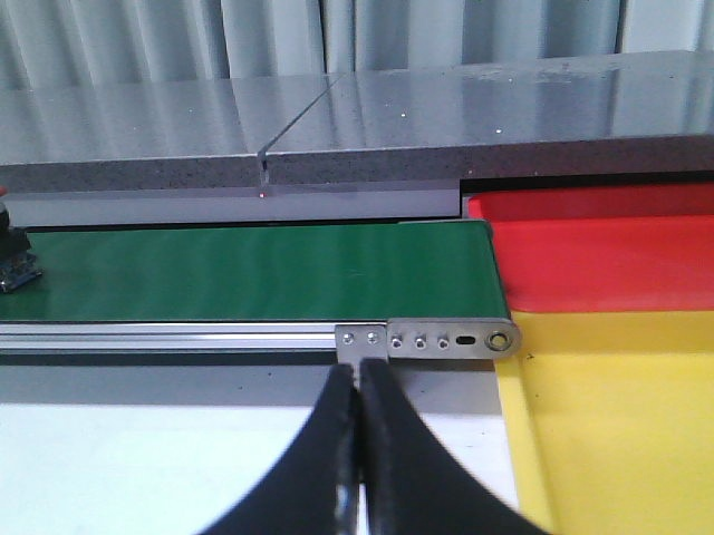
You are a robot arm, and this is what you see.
Input: Sideways distance, fingertips to the yellow tray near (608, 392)?
(1) 0.163 m to the left
(2) 0.163 m to the right
Output: 2
Input: Distance from the jaw tips to the yellow tray along the approach axis?
(1) 0.130 m
(2) 0.212 m
Output: 2
